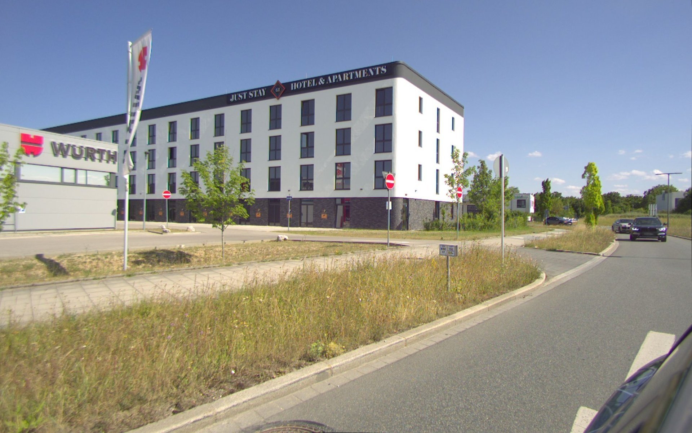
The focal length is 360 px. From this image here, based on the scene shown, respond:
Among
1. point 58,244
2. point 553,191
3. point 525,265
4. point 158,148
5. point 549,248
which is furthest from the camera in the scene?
point 553,191

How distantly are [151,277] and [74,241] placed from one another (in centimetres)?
1559

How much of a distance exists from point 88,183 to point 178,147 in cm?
1887

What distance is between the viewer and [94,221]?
89.5 ft

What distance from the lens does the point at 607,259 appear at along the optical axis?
39.2 feet

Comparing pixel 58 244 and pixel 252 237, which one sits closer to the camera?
pixel 58 244

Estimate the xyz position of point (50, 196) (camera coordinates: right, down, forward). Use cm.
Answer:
(-2012, -104, 2474)

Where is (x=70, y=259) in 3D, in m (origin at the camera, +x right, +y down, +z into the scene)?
(-10.01, 1.68, 13.23)

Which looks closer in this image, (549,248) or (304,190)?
(549,248)

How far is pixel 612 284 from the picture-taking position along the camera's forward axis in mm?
7627

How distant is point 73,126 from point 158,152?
21.3 metres

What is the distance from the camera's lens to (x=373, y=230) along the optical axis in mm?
28458

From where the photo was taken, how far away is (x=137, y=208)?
48316 mm

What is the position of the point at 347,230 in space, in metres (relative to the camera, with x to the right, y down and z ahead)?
(0.46, 1.38, 27.83)

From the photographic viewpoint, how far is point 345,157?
3388 centimetres

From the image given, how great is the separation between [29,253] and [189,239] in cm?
781

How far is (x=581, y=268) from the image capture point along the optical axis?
9.91 meters

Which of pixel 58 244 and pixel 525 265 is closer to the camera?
pixel 525 265

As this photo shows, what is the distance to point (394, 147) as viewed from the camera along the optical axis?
3164 cm

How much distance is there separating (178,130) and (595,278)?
46349 millimetres

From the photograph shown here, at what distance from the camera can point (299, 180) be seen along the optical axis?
36.4 meters

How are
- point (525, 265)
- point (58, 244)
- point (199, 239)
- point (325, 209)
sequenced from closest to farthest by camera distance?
point (525, 265) → point (58, 244) → point (199, 239) → point (325, 209)

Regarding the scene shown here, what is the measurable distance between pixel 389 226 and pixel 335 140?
9.63 metres
